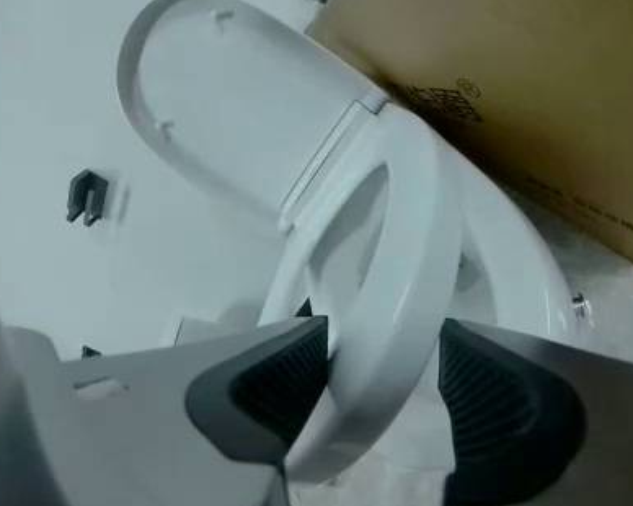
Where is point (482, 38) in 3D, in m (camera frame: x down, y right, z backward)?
(-0.177, 0.128, -0.122)

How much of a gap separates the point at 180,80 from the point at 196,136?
121 millimetres

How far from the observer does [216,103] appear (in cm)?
45.5

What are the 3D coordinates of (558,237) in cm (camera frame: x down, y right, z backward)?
(-0.8, 56.0, -40.3)

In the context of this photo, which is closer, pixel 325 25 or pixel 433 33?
pixel 433 33

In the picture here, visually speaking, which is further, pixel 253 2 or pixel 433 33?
pixel 253 2

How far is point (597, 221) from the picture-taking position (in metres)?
0.249

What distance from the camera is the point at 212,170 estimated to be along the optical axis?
0.543 m

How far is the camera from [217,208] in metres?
0.881

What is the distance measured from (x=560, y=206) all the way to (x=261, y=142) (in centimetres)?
64.7

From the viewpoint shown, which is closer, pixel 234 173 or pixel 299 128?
pixel 299 128

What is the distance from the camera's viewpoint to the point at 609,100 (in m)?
0.070

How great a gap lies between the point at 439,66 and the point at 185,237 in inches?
38.34

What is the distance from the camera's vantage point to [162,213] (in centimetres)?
86.0

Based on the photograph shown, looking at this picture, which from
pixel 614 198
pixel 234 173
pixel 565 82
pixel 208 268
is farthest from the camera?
pixel 208 268

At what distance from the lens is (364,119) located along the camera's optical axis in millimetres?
420

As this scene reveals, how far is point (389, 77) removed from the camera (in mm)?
367

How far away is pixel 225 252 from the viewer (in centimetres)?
100.0

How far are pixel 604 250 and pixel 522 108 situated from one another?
449mm

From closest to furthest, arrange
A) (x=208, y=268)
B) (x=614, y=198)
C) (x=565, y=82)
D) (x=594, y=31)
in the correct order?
1. (x=594, y=31)
2. (x=565, y=82)
3. (x=614, y=198)
4. (x=208, y=268)

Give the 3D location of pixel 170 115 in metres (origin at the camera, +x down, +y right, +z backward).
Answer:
(-0.273, -0.332, -0.472)

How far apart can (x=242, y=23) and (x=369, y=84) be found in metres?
0.276

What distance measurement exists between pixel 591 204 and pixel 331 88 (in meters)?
0.520
